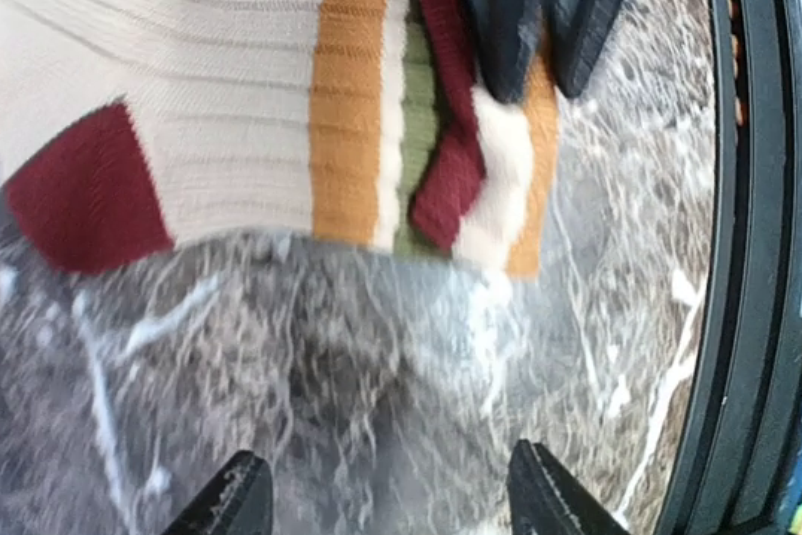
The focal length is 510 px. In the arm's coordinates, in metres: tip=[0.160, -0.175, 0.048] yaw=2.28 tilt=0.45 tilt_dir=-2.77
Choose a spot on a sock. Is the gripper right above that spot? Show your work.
Sock: at (483, 192)
Going straight down, the gripper lands at: (368, 402)
Error right in the picture ~ 0.026 m
Error up in the picture ~ 0.056 m
Picture right, in the arm's axes = (cos(yaw), sin(yaw)) = (cos(2.28), sin(2.28)) = (-0.651, 0.759)
Picture up, in the arm's axes = (-sin(yaw), cos(yaw)) = (-0.759, -0.651)
Move = error right * picture right + error up * picture up = 0.026 * (-0.651, 0.759) + 0.056 * (-0.759, -0.651) = (-0.059, -0.017) m
New position = tip + move = (0.160, -0.175) + (-0.059, -0.017) = (0.101, -0.192) m
Length of the move = sqrt((-0.059)**2 + (-0.017)**2) = 0.061 m
Lined up (within 0.02 m)? 0.061 >= 0.02, so no
